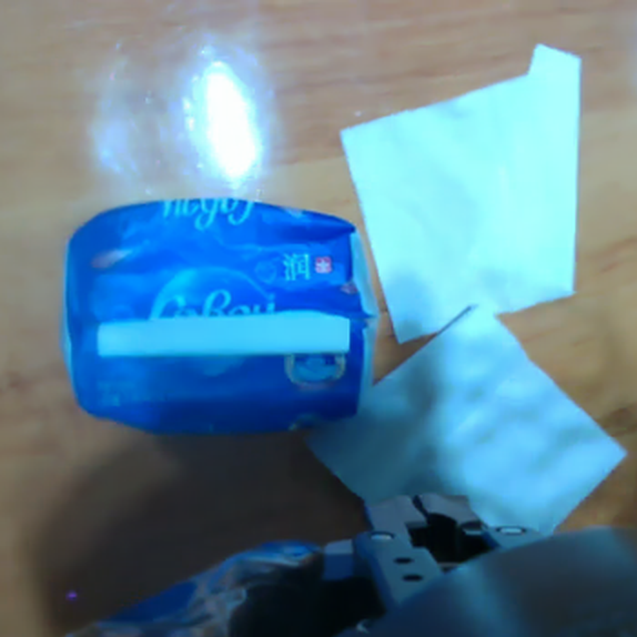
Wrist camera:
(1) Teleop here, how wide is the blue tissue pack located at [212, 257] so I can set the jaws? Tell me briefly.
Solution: In reality, the blue tissue pack located at [212, 257] is 0.144 m wide.
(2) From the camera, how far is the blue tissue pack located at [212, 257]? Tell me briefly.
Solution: The blue tissue pack located at [212, 257] sits 0.391 m from the camera.
